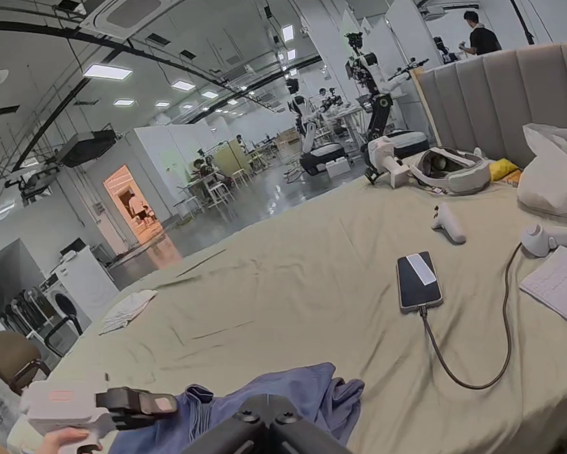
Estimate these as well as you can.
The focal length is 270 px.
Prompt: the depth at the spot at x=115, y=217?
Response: Depth: 693.9 cm.

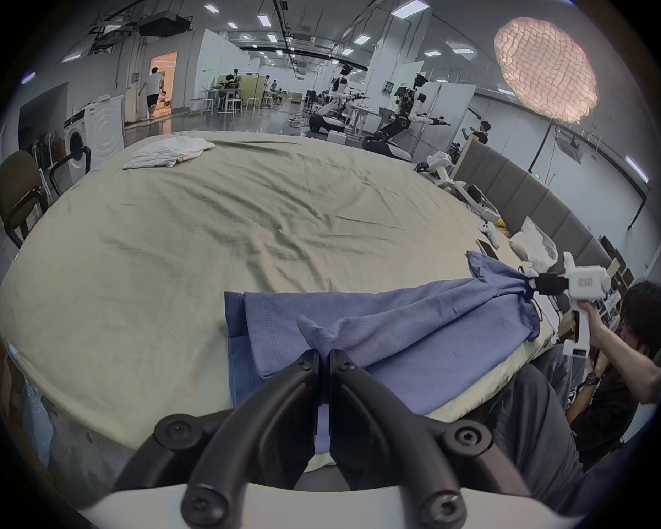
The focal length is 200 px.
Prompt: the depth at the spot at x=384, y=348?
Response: Depth: 15.1 cm.

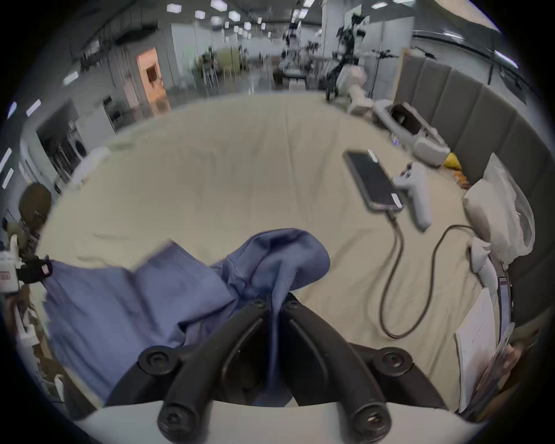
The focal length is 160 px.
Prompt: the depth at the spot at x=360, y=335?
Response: Depth: 12.7 cm.

